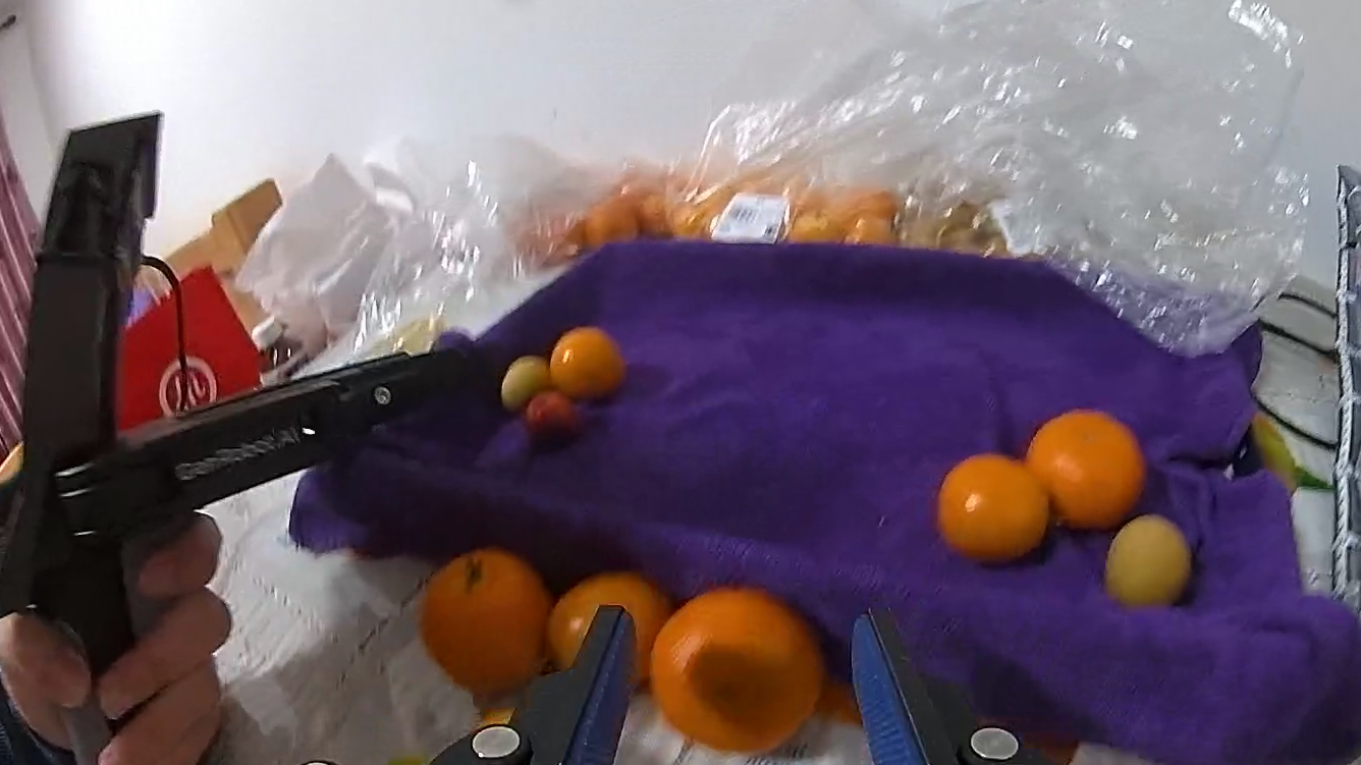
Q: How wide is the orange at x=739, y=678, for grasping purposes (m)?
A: 0.04 metres or so.
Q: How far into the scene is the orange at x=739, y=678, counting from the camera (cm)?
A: It's 14 centimetres away.
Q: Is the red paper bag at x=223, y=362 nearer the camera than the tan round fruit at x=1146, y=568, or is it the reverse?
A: The tan round fruit is closer to the camera.
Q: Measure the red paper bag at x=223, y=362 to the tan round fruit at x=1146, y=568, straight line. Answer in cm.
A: Estimated: 90 centimetres.
